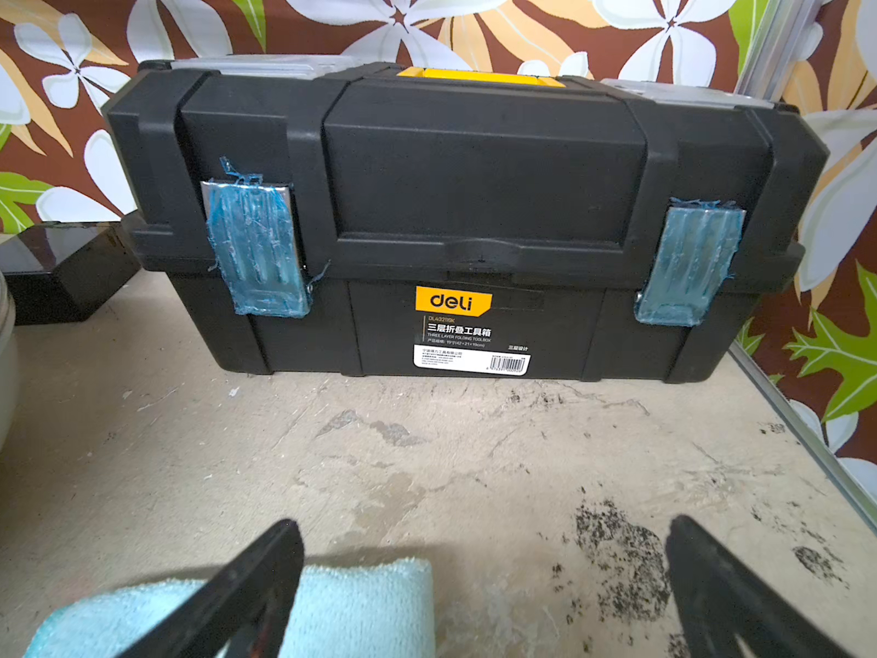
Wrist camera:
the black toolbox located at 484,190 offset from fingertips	0.1 centimeters right; 6.0 centimeters up; 15.4 centimeters forward
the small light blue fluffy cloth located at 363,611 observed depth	15.5 centimeters
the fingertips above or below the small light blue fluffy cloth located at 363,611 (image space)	above
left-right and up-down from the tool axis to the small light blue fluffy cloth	5.0 centimeters left; 8.0 centimeters down
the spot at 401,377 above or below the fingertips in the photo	above
